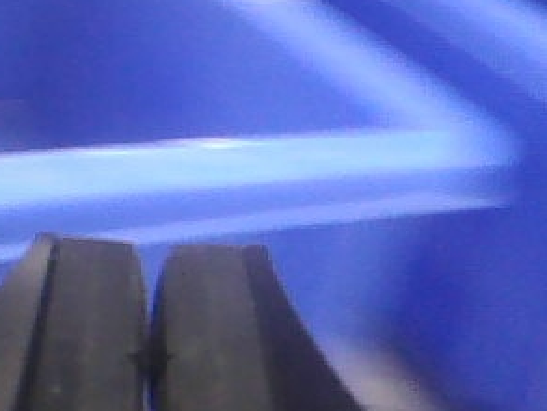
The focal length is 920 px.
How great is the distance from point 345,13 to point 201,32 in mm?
65

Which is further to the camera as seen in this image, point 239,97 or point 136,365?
point 239,97

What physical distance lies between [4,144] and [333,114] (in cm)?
27.4

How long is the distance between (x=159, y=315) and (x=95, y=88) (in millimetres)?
362

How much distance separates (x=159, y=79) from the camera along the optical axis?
15.41 inches

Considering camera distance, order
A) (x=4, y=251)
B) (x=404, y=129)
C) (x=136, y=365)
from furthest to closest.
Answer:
(x=404, y=129)
(x=4, y=251)
(x=136, y=365)

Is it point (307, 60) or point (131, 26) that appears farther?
point (131, 26)

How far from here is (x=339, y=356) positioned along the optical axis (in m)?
0.331

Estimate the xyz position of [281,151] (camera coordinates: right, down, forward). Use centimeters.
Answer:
(0.2, -1.4, 23.6)

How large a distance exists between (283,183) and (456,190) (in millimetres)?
56

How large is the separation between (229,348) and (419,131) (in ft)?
0.581

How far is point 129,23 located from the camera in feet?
1.329

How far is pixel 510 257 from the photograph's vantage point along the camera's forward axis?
0.347m

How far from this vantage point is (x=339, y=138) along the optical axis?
0.251m

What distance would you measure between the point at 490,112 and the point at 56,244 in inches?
9.60

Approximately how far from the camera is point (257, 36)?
12.57 inches

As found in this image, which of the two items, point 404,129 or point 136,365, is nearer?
point 136,365

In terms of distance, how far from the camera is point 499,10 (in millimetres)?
331

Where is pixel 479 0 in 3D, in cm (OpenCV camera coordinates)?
(7.3, -7.3, 33.6)

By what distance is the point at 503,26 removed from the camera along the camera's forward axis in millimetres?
323

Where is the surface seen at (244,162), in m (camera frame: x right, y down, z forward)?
(-0.007, -0.010, 0.228)

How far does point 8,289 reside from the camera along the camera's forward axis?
102mm

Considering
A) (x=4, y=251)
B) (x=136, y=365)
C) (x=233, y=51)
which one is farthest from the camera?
(x=233, y=51)
